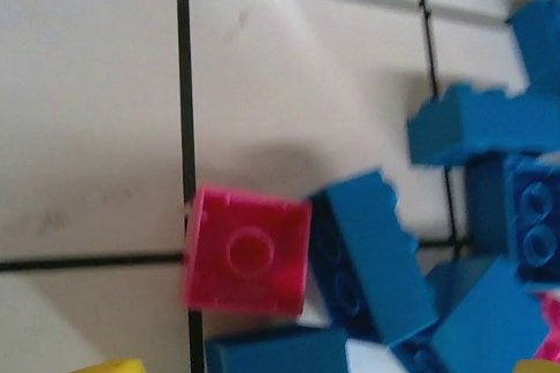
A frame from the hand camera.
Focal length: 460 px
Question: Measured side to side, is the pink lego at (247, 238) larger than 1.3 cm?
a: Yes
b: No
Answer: a

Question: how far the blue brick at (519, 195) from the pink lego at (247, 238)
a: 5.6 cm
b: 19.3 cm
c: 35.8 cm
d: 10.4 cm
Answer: d

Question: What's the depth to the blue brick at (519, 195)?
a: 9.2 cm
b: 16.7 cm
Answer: b

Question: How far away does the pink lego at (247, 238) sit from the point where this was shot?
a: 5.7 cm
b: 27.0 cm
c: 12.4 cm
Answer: c

